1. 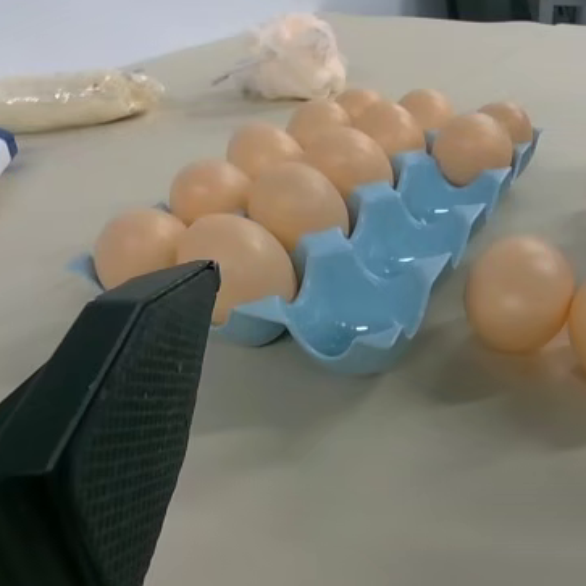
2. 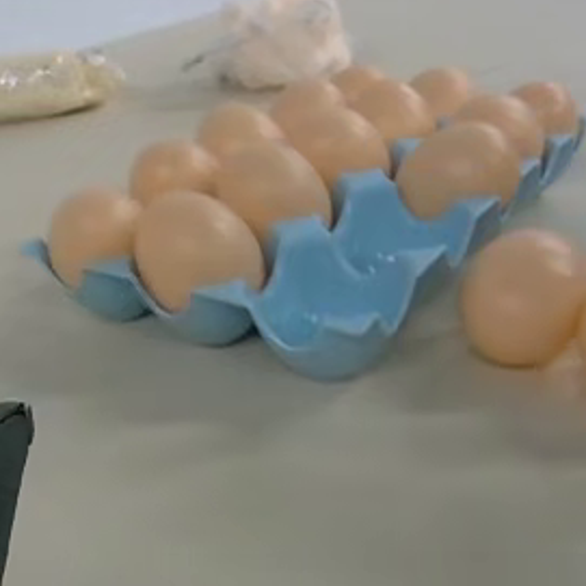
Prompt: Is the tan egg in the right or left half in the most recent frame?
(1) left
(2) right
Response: 1

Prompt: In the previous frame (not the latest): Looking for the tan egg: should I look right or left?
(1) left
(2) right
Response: 2

